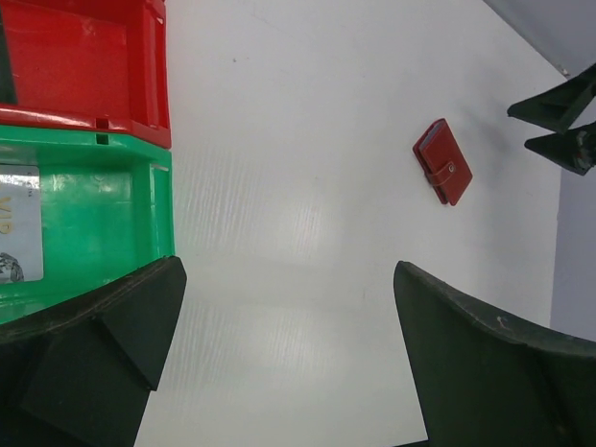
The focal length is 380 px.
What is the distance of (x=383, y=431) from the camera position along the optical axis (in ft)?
1.57

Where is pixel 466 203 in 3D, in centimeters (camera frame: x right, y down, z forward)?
(26.4, -3.1, 58.5)

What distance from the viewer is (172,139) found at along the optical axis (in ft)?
1.11

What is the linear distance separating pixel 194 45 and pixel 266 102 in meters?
0.09

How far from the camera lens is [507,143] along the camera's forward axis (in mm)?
657

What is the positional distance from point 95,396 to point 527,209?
0.78 meters

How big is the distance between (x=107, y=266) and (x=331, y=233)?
23.6 centimetres

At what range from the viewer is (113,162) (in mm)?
283

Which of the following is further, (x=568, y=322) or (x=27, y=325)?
(x=568, y=322)

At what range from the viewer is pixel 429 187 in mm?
534

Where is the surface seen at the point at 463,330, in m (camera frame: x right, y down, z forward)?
(0.037, 0.024, 0.084)

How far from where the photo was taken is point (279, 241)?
399 millimetres

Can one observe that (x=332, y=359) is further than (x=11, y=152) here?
Yes

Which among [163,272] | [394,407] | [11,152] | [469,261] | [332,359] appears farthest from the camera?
[469,261]

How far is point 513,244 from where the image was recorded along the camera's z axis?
666 millimetres

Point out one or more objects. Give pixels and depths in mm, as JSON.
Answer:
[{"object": "silver-grey credit card", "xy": [12, 225], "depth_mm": 273}]

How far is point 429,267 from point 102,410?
1.647 ft

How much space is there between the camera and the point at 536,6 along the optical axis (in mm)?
677
